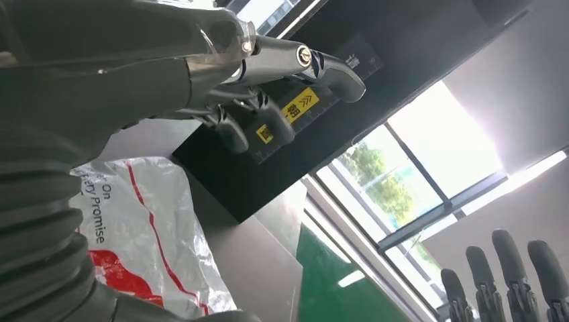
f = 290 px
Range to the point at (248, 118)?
399 millimetres
